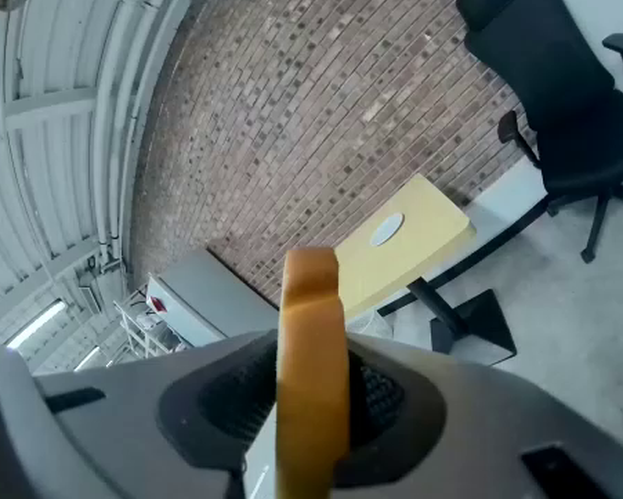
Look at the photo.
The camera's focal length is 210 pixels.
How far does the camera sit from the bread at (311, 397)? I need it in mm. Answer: Around 77 mm.
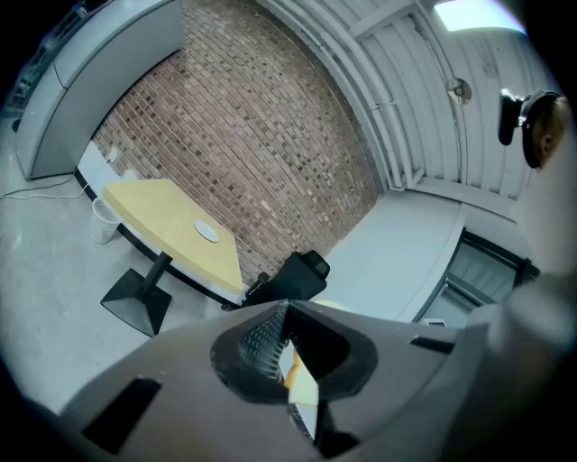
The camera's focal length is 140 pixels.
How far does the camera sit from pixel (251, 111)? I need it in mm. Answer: Around 940 mm.
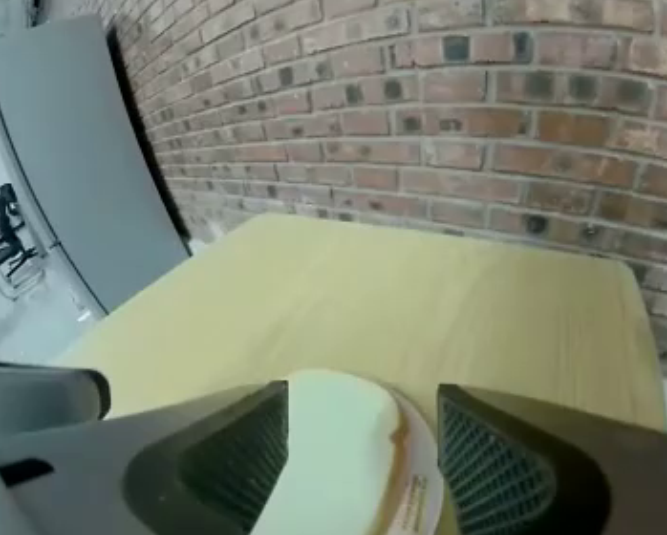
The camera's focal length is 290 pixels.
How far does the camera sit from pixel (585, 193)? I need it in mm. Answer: Around 379 mm.
